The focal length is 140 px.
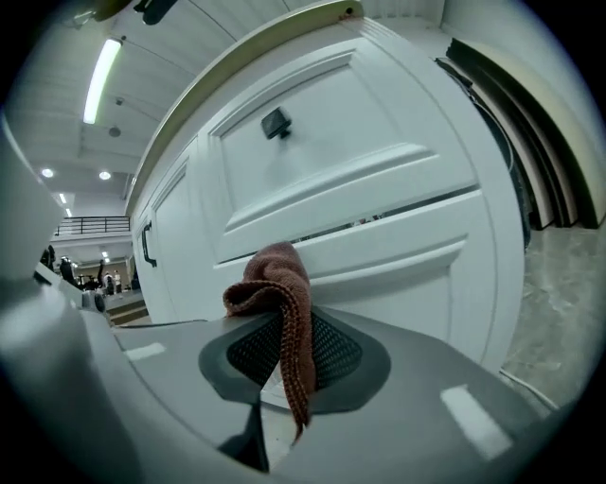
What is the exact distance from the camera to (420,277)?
0.311 ft

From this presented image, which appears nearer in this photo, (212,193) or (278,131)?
(278,131)

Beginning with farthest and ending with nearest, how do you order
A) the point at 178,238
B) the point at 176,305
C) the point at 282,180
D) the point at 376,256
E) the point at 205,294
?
the point at 176,305 → the point at 178,238 → the point at 205,294 → the point at 282,180 → the point at 376,256

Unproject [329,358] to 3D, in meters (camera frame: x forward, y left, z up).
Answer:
(0.071, -0.016, -0.074)

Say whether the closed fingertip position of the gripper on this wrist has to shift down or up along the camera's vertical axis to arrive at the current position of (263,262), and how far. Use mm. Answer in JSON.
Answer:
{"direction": "up", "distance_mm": 33}

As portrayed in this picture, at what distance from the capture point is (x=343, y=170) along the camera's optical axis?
11.3 cm

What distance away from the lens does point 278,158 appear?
138 millimetres

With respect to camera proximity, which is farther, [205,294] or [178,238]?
[178,238]

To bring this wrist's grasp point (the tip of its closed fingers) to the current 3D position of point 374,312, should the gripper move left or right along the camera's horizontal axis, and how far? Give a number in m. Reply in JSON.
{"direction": "right", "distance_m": 0.070}

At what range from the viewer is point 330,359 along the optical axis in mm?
70

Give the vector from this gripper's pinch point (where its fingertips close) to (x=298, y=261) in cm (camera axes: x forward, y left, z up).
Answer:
(0.7, -0.3, 3.3)

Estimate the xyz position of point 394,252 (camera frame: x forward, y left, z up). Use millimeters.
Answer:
(99, -70, -12)

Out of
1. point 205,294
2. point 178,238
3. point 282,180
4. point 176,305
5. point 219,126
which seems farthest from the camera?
point 176,305

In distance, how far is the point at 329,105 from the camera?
0.113 meters

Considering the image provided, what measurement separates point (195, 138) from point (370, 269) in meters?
0.325

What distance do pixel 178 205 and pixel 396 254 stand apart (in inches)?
13.22

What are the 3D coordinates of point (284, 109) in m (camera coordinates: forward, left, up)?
(0.131, 0.022, 0.147)

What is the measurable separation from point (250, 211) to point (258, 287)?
0.088 meters

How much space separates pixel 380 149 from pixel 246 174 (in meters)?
0.141

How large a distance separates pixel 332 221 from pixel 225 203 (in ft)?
0.432

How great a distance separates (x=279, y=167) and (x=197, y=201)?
0.470ft

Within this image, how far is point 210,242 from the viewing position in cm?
17.6

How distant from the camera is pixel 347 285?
4.51 inches

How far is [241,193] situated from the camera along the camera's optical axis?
6.15 inches

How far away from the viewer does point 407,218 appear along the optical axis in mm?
94

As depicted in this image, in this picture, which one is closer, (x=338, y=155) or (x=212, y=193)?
(x=338, y=155)

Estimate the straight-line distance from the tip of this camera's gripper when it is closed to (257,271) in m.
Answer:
0.039
